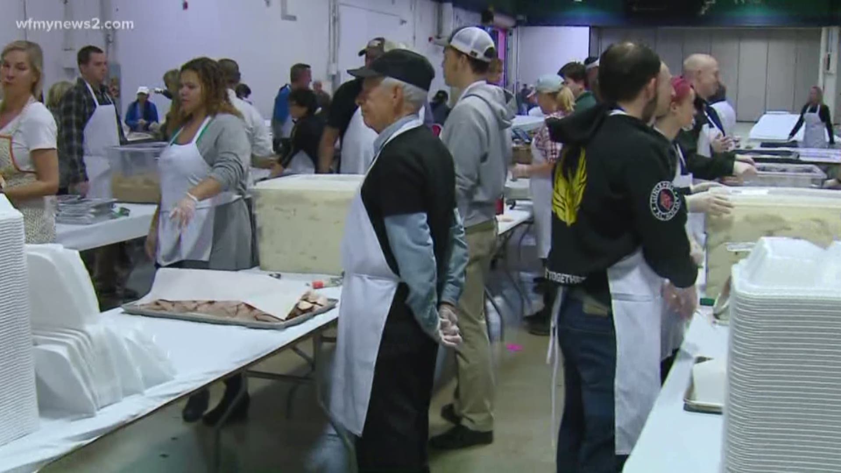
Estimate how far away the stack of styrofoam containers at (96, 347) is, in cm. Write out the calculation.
Endpoints: (58, 244), (58, 417)
True size ≈ 32.3 cm
Size in pixels = 417 - 244 = 173 px
Focal length ≈ 890 px
Distance = focal length * true size / size in pixels = 890 * 32.3 / 173 = 166.2 cm
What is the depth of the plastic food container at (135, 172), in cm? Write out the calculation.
Endpoints: (139, 142), (139, 203)
True size ≈ 29.5 cm
Size in pixels = 203 - 142 = 61 px
Distance = focal length * true size / size in pixels = 890 * 29.5 / 61 = 430.4 cm
